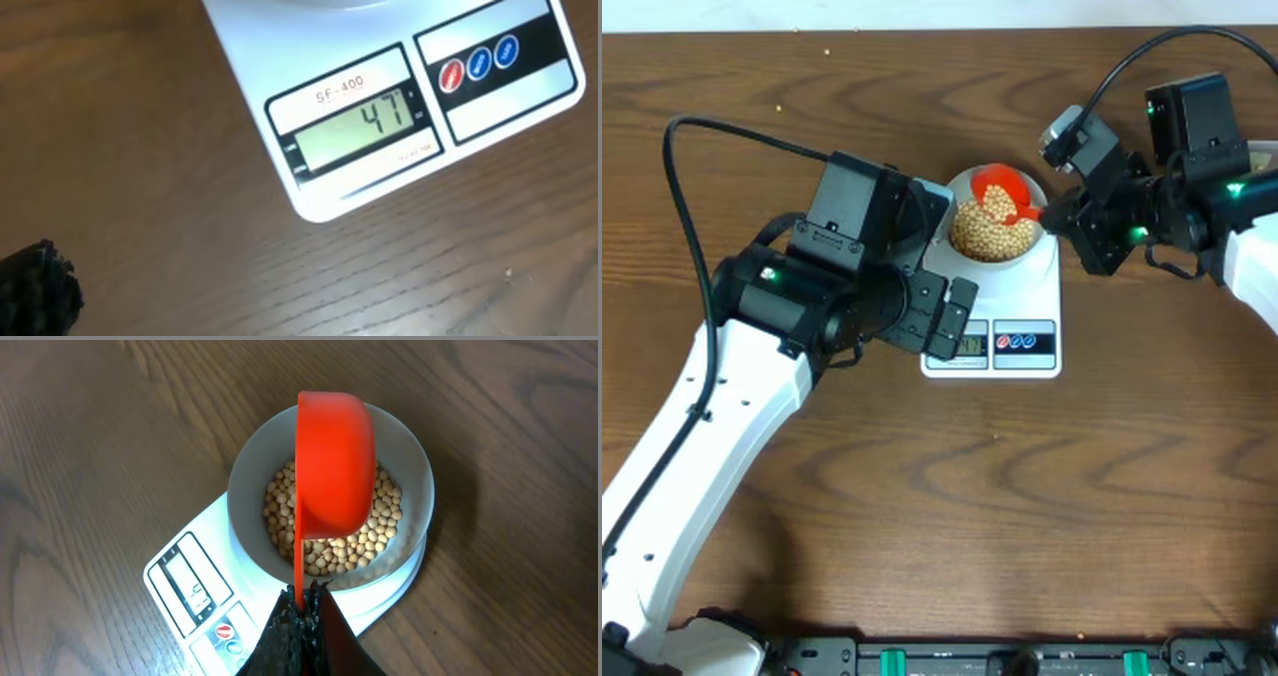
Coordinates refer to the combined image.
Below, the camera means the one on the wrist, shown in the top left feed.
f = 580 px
I need to move sideways to line up with the scale @ column 363, row 29, and the move is 0.8 cm to the right.
The forward distance from the fingertips along the tool axis to the scale @ column 363, row 29 is 17.0 cm.
